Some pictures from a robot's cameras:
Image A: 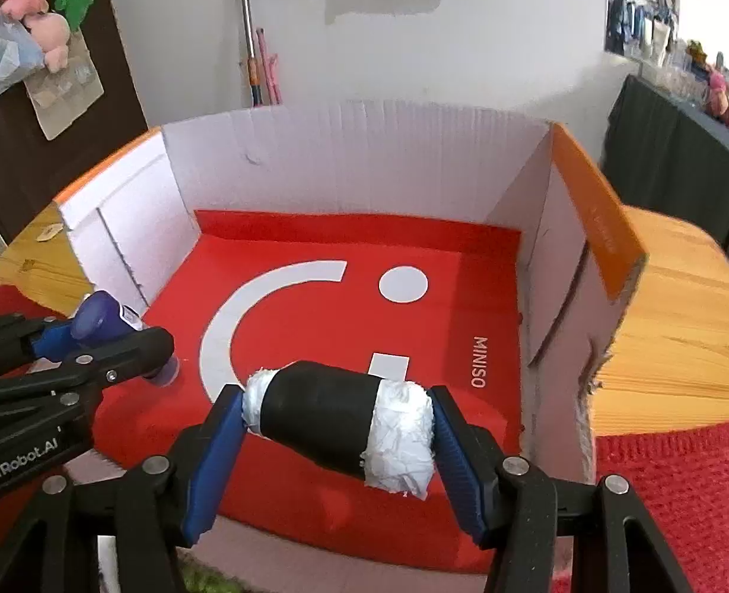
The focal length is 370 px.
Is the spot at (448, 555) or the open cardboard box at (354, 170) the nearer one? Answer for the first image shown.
the spot at (448, 555)

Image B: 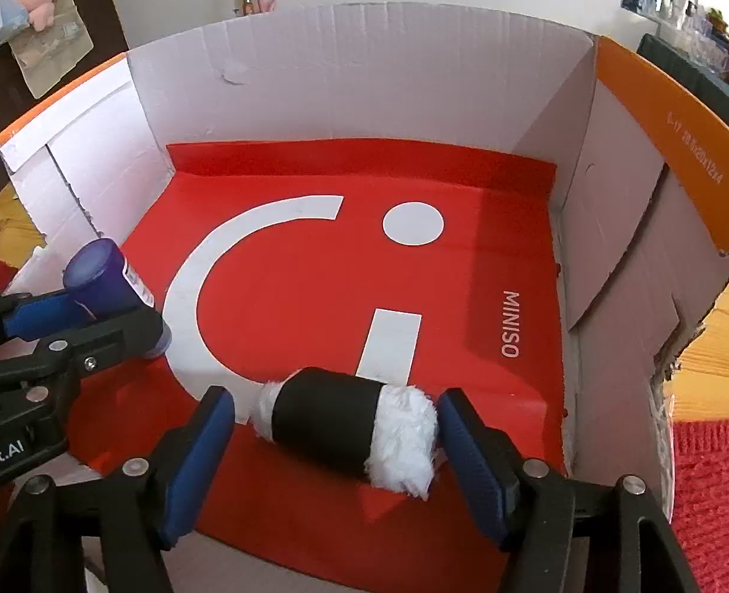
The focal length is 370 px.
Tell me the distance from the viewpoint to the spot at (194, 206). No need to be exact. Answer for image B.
about 214 millimeters

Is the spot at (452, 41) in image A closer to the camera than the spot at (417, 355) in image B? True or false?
false

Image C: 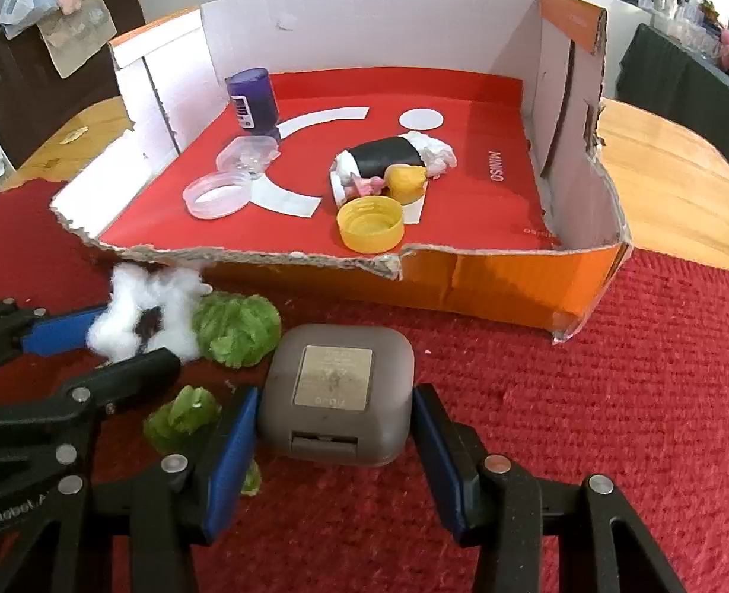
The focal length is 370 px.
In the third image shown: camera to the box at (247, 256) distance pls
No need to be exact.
about 109 millimeters

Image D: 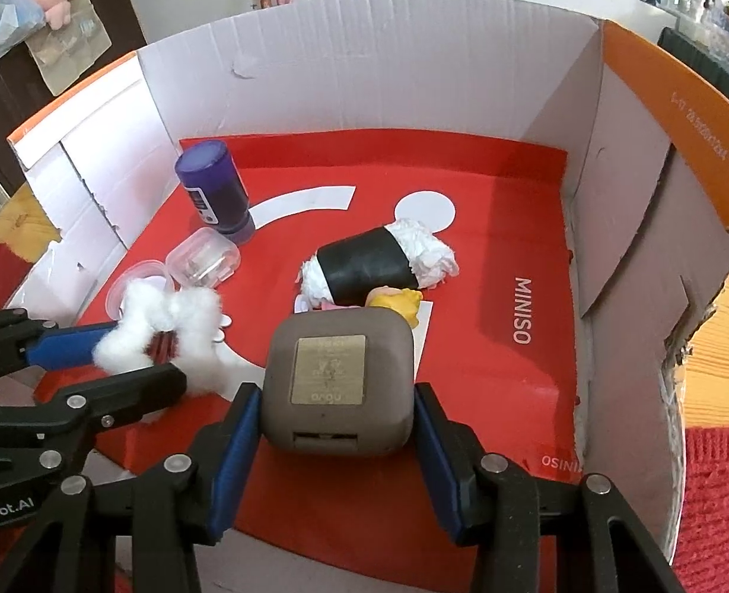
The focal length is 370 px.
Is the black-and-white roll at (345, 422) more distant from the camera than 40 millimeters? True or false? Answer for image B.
true

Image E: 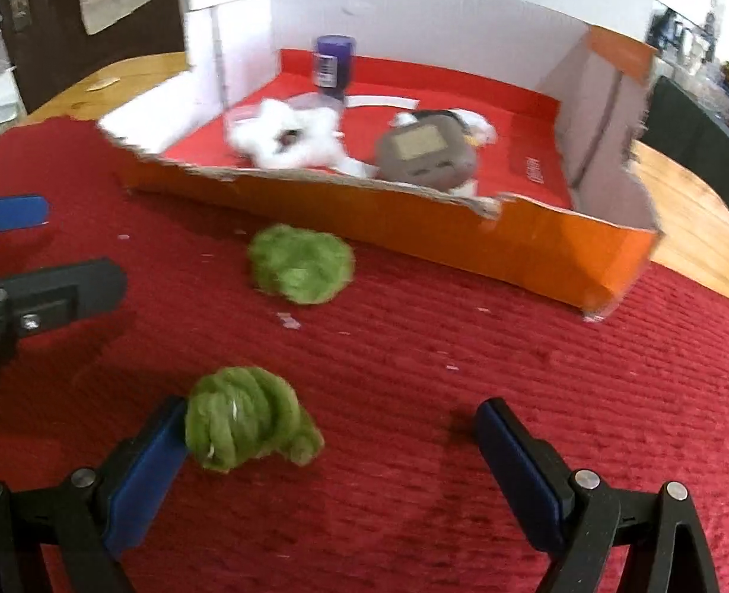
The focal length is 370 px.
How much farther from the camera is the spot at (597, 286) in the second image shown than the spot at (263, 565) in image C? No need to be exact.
35 millimeters

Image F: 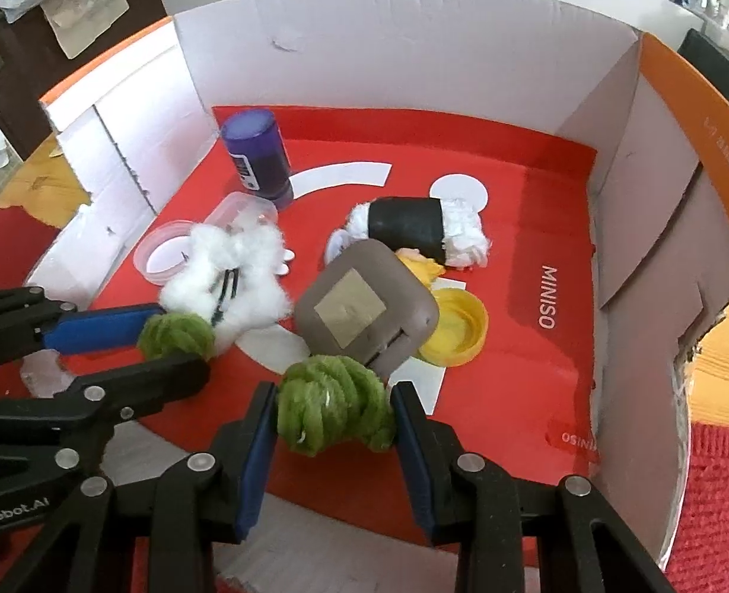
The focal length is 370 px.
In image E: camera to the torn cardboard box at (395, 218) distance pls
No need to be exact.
about 126 millimeters

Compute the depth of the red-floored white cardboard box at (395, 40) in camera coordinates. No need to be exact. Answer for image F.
about 160 millimeters

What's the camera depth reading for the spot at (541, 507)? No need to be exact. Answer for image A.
about 58 millimeters

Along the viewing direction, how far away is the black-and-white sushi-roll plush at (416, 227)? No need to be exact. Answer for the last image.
about 157 millimeters

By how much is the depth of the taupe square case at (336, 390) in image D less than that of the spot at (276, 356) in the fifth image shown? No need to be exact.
23 millimeters

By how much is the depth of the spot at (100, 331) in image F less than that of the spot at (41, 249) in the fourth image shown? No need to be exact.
111 millimeters

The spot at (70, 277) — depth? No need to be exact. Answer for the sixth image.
about 155 millimeters

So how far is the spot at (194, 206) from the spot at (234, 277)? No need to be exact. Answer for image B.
about 75 millimeters

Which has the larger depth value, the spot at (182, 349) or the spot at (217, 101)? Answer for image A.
the spot at (217, 101)

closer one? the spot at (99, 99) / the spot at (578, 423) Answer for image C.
the spot at (578, 423)

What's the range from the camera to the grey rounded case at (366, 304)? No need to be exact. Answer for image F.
about 131 millimeters

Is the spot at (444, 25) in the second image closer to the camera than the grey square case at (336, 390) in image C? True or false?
false

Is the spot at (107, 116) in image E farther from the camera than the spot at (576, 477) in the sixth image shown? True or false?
true

